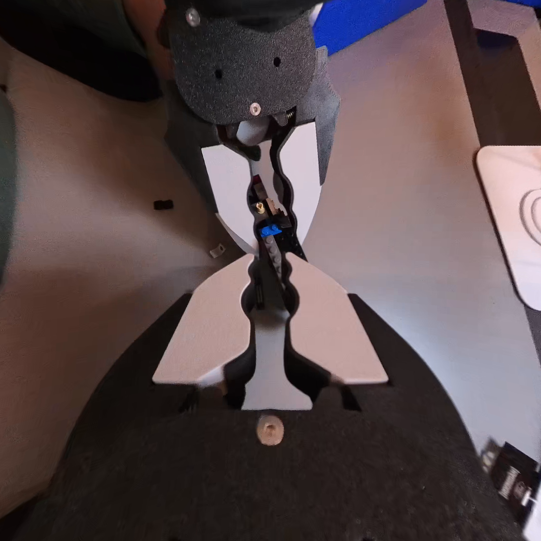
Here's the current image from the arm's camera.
<question>Judging by depth only, is the grey strip seen at [273, 254] nearer to the viewer than point [15, 54]? Answer yes or no.</question>
<answer>yes</answer>
<question>From the camera, how far is point [425, 145] (centimeters)?</question>
<answer>about 30.1 cm</answer>
<question>Of point [195, 312] and point [390, 397], which lies nearer to the camera?</question>
<answer>point [390, 397]</answer>
<question>Tell me how far into the scene point [217, 441] sits, measured from the camera. Use centimeters.</question>
<answer>about 4.8 cm</answer>
<question>Which object, point [452, 142] or point [274, 102], has more distance to the camera?</question>
<answer>point [452, 142]</answer>
<question>Estimate, in the real 3D scene, the distance from point [452, 142] to the grey strip seen at [273, 254]. Use centimeters.</question>
<answer>about 32.9 cm</answer>
<question>Checking: how far is point [195, 312] from point [425, 145] (centimeters)?</question>
<answer>about 36.5 cm</answer>
